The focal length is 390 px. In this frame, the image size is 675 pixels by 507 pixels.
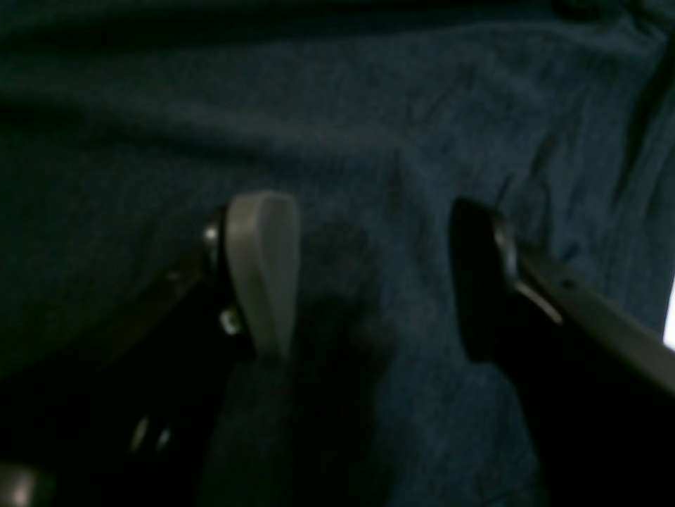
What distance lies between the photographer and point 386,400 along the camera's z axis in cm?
12.8

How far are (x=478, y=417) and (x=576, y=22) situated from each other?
0.172 m

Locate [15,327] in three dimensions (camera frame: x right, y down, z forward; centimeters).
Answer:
(-10.9, 2.5, 14.0)

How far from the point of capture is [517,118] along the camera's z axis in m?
0.152

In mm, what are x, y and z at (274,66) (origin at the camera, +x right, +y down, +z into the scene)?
(-25, -77, 161)

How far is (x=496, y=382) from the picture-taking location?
129mm

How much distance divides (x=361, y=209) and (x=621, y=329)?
9.9 centimetres

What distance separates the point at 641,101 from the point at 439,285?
0.120m

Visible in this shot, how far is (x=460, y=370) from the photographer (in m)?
0.130

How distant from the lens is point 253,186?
0.150m

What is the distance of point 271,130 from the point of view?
154 millimetres

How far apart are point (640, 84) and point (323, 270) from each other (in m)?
0.156

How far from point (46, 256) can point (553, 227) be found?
18.5 cm

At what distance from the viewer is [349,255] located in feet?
0.466

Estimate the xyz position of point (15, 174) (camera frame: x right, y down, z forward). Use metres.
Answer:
(-0.118, -0.029, 0.153)

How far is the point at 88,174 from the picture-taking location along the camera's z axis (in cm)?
15.2

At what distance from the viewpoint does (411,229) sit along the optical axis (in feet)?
0.468

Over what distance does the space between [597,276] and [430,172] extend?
7.3 centimetres
